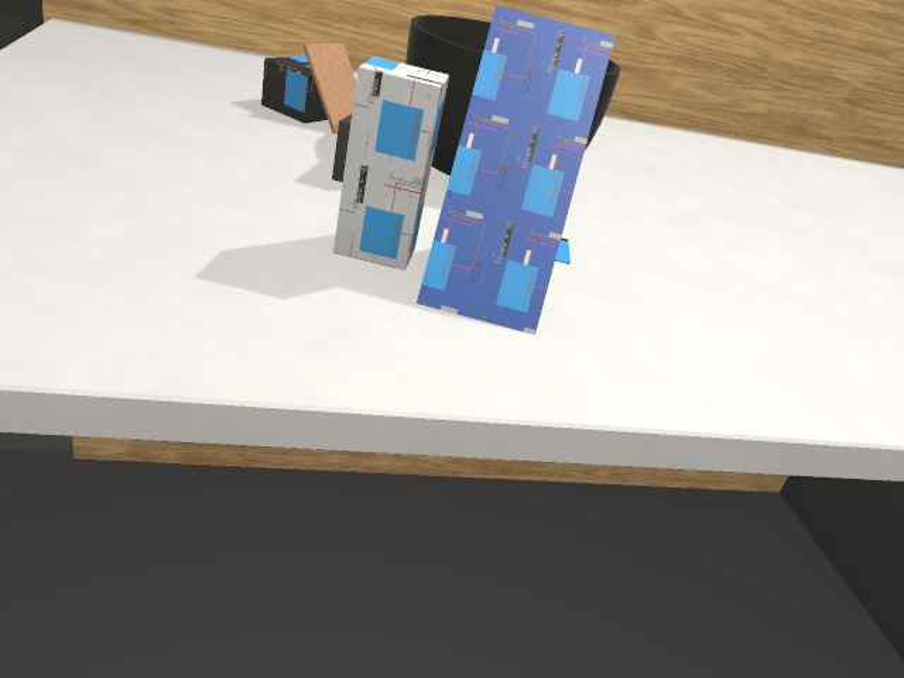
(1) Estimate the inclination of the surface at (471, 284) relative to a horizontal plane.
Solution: 60°
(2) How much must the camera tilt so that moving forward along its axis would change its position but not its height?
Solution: 30°
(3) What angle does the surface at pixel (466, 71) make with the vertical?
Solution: 2°
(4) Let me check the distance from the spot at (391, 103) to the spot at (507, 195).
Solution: 4 inches
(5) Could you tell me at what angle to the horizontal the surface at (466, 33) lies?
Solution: 89°
